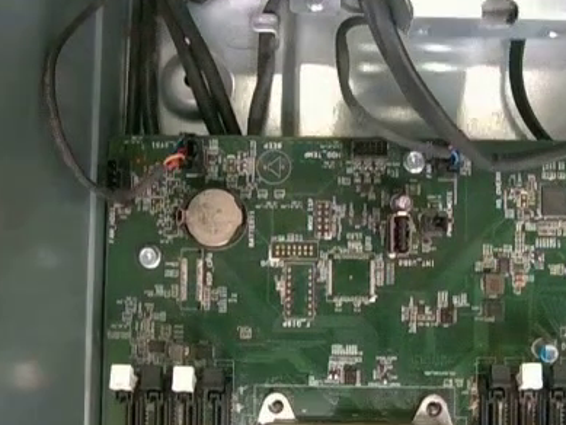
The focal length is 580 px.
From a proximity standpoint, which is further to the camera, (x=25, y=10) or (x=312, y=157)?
(x=312, y=157)

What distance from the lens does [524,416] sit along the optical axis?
0.628 feet

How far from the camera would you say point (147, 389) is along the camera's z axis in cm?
19.0

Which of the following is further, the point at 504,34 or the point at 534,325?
the point at 534,325

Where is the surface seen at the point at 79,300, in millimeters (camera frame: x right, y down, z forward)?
(-68, 30, 200)

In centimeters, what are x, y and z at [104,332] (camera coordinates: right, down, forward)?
(-6.3, 4.3, 21.0)

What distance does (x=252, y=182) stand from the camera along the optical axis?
0.21 m

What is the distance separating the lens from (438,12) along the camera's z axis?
12.8 cm

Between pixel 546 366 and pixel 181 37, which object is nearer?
pixel 546 366

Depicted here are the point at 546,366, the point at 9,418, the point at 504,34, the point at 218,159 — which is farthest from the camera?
the point at 218,159

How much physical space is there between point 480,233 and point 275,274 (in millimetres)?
75

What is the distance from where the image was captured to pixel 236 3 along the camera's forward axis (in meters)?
0.23

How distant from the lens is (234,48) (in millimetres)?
234

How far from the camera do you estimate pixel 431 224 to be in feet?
0.66

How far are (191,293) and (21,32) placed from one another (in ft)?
0.32

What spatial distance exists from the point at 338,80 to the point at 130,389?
13.5cm

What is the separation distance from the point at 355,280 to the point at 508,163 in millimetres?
66

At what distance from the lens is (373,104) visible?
22.3 cm

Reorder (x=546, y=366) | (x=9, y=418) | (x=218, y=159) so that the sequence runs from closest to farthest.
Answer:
(x=9, y=418) → (x=546, y=366) → (x=218, y=159)

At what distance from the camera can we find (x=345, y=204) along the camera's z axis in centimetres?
20.7

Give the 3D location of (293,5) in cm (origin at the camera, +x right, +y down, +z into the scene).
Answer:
(0.4, -8.0, 22.7)

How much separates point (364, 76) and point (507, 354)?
0.383 feet

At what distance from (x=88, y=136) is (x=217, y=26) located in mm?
70
